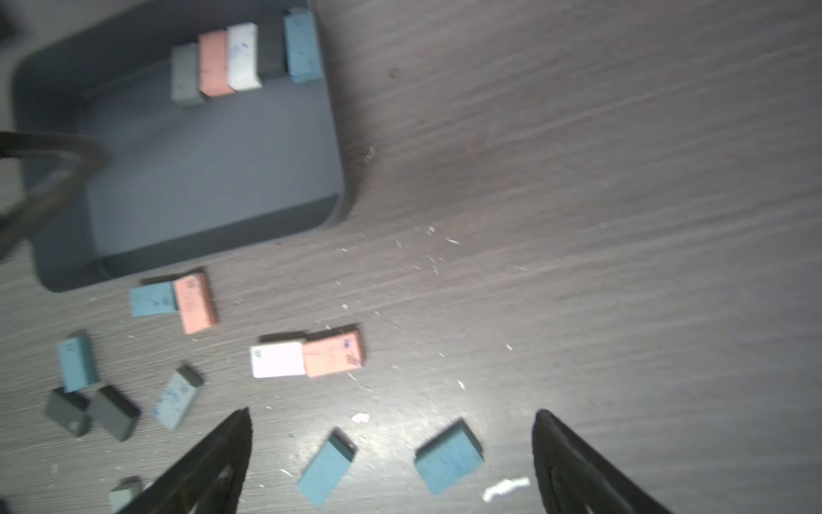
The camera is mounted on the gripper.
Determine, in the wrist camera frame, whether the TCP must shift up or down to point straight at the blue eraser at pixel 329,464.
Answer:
Down
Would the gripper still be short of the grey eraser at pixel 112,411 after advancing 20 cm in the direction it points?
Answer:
No
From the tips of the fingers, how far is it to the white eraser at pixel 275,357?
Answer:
17.0 cm
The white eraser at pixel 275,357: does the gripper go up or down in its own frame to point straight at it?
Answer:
Down
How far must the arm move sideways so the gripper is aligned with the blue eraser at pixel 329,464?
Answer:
5.4 cm left
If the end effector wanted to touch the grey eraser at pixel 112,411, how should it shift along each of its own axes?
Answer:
26.1 cm left, 14.4 cm down, 11.0 cm forward
